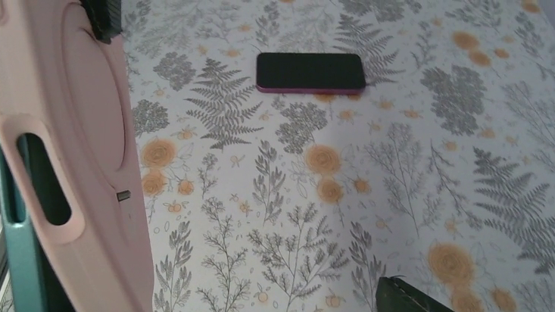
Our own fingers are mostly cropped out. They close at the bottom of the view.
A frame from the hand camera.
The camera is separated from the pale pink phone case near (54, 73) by 70 mm.
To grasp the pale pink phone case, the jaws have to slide left.
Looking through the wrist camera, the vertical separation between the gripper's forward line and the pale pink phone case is 63 mm up.
